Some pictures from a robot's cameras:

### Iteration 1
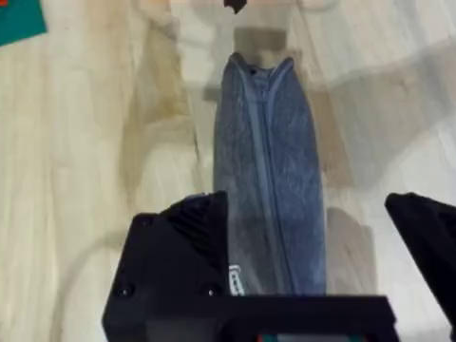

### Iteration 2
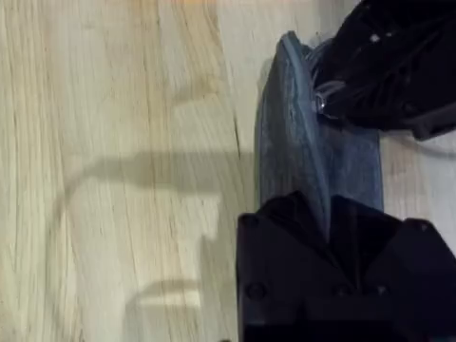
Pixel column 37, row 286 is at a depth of 10.3 inches.
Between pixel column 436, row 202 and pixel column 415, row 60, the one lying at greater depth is pixel column 436, row 202.

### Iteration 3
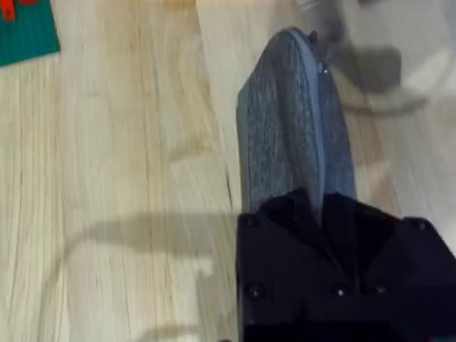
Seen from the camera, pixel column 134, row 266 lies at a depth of 10.8 inches.
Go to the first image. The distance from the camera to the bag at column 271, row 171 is 9.0 inches.

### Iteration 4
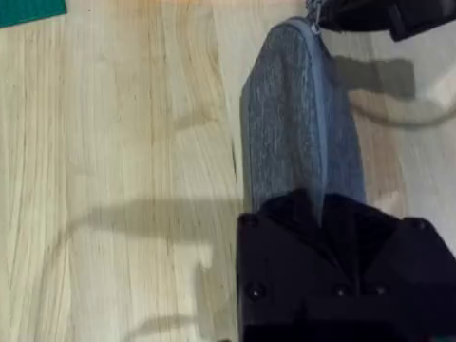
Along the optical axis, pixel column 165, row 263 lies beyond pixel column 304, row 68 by 2.2 inches.
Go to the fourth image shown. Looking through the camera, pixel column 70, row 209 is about 10.9 inches away.
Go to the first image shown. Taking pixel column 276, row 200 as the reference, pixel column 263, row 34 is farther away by 5.3 inches.
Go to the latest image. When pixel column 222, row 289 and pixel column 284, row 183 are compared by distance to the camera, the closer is pixel column 284, row 183.
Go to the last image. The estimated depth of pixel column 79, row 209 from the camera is 10.9 inches.
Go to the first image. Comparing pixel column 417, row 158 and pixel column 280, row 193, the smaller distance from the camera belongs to pixel column 280, row 193.
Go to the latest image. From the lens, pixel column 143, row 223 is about 10.9 inches away.
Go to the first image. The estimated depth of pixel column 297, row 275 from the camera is 8.5 inches.
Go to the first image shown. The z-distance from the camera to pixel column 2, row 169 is 12.8 inches.
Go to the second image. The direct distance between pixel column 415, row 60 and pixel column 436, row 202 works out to 5.9 inches.
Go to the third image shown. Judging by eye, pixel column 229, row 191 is 11.4 inches from the camera.
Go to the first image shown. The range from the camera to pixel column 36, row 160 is 12.9 inches.
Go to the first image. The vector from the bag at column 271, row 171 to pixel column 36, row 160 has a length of 9.1 inches.
